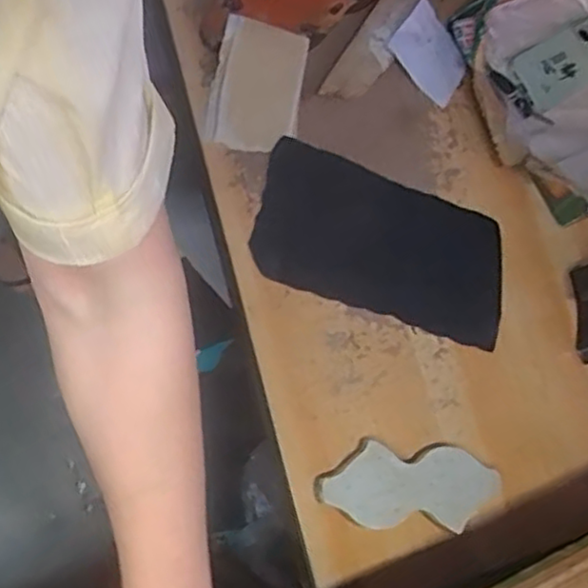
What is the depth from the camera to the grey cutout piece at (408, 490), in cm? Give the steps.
Opposite edges: (316, 479), (500, 494)
True span across the view ~ 18.1 cm
Span in the image = sqrt((500 - 316)**2 + (494 - 479)**2) = 185 px
Focal length ~ 670 px
Distance = focal length * true span / span in the image = 670 * 18.1 / 185 = 65.6 cm
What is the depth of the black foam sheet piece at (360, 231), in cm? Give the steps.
Opposite edges: (260, 206), (502, 288)
True span across the view ~ 28.3 cm
Span in the image = sqrt((502 - 260)**2 + (288 - 206)**2) = 256 px
Distance = focal length * true span / span in the image = 670 * 28.3 / 256 = 74.1 cm
